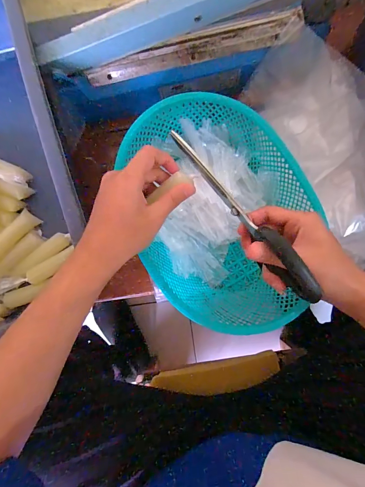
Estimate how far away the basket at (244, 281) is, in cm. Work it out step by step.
Edge pixels: (222, 95), (224, 334)
True span ≈ 33.3 cm
Span in the image = √((224 − 222)² + (334 − 95)²) = 239 px
Focal length ≈ 280 px
Distance from the camera = focal length × true span / span in the image = 280 × 33.3 / 239 = 39.0 cm
